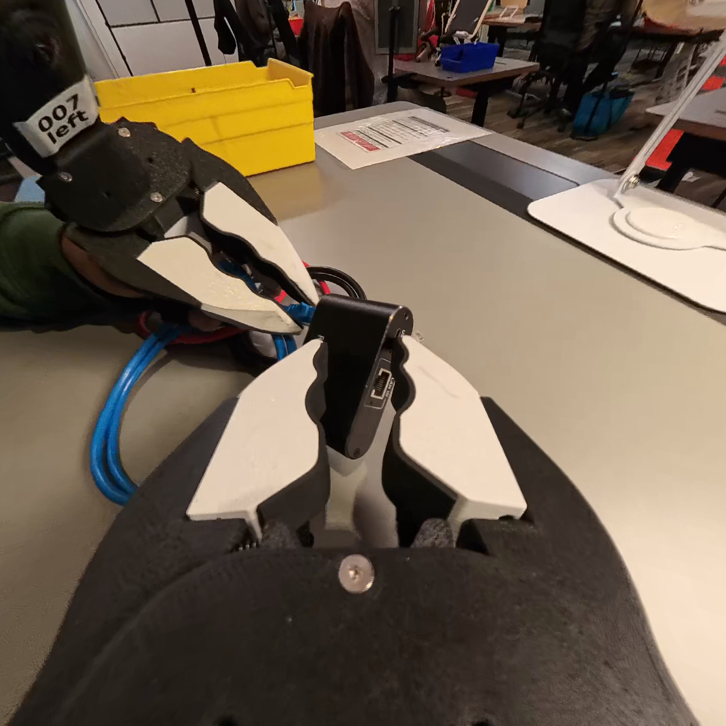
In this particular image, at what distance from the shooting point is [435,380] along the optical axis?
0.330ft

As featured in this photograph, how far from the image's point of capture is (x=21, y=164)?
7.716 feet

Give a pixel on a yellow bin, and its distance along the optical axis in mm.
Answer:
[220,114], 394 mm

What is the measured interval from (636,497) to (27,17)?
0.332 metres

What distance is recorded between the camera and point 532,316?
257 mm

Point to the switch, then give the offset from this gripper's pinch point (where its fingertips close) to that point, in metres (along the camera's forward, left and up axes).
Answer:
(349, 377), offset (0.001, 0.005, -0.015)

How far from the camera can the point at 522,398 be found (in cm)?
20.8

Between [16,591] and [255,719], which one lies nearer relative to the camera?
[255,719]

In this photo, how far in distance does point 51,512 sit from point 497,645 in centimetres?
24.2

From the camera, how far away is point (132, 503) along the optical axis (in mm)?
64

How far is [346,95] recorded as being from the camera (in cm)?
179.5

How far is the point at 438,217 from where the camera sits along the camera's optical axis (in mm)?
368

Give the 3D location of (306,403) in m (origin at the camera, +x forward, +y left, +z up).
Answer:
(0.092, 0.017, -0.012)

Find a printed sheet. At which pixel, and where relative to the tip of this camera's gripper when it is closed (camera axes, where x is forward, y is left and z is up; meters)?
(401,135), offset (0.411, -0.070, 0.406)

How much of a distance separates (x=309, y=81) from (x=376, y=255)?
29.3 cm

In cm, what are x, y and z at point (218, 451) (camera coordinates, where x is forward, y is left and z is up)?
(7.6, 3.6, -2.2)

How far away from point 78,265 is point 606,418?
356 mm

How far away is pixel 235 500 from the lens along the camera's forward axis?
6.5cm

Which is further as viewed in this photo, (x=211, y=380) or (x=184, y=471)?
(x=211, y=380)

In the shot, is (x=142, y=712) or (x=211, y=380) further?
(x=211, y=380)
